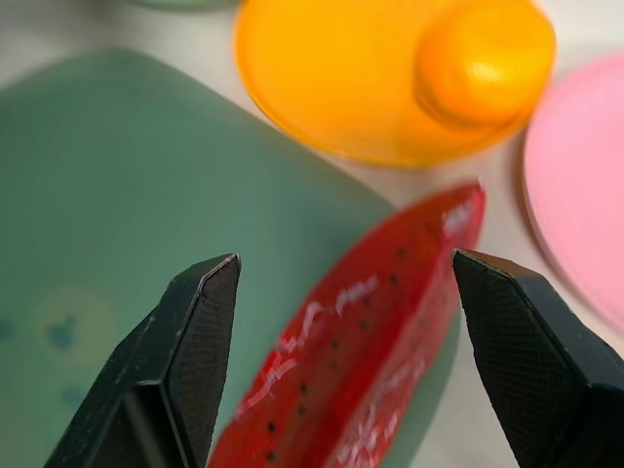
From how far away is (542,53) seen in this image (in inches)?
7.85

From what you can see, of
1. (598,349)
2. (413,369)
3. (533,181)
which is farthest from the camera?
(533,181)

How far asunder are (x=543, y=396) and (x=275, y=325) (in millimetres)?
134

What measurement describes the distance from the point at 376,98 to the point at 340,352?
16.8 centimetres

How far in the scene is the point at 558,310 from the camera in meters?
0.068

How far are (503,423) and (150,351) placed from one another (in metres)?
0.069

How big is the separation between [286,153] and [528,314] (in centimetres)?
17.9

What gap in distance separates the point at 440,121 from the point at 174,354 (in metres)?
0.209

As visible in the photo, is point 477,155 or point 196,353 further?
point 477,155

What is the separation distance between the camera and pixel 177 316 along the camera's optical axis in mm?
68

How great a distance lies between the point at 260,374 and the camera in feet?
0.546

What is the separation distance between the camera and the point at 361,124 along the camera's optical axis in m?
0.231

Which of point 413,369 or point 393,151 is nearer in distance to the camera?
point 413,369

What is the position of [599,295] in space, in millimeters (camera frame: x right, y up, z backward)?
(147, -32, -191)

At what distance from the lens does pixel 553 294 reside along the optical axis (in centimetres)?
7.2

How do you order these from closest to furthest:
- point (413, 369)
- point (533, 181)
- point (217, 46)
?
point (413, 369) → point (533, 181) → point (217, 46)

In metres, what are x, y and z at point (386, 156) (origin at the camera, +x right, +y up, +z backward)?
(0.045, 0.044, -0.220)

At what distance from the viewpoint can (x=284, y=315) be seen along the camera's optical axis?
18.8 centimetres

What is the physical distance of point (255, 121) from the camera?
9.32 inches

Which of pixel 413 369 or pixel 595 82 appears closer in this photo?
pixel 413 369

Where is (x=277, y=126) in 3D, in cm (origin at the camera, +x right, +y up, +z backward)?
(-1.8, 6.4, -23.2)

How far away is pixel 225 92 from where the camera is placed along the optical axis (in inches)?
9.66

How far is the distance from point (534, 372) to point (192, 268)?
70mm
